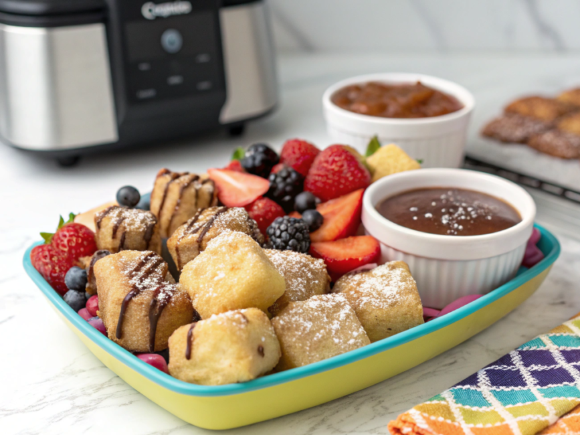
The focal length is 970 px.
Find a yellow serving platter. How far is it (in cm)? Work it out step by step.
Location: (315, 373)
Endpoints: (126, 381), (541, 283)
Size in the image = √((541 - 126)² + (381 - 283)²) = 426 px
Actual size ≈ 19.4 cm
Distance from the camera = focal length × actual size / size in the image = 970 × 19.4 / 426 = 44.2 cm
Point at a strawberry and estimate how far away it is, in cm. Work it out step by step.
Location: (346, 253)
Endpoints: (312, 255), (380, 249)
Size in the image = √((380 - 312)² + (255 - 249)²) = 68 px
Actual size ≈ 3.6 cm
Distance from the camera = focal length × actual size / size in the image = 970 × 3.6 / 68 = 51.4 cm
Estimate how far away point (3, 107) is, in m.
0.660
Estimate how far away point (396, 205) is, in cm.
54.0
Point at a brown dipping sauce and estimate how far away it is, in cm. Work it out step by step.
Location: (449, 211)
Endpoints: (376, 206), (520, 216)
Size in the image = √((520 - 376)² + (216 - 206)²) = 144 px
Actual size ≈ 7.9 cm
Distance from the camera = focal length × actual size / size in the image = 970 × 7.9 / 144 = 53.2 cm
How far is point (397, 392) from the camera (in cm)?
46.8
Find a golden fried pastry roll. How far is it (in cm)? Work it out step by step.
Location: (225, 349)
Endpoints: (170, 360), (277, 339)
Size in the image = √((277 - 170)² + (360 - 339)²) = 109 px
Actual size ≈ 4.7 cm
Distance from the camera = focal length × actual size / size in the image = 970 × 4.7 / 109 = 41.8 cm
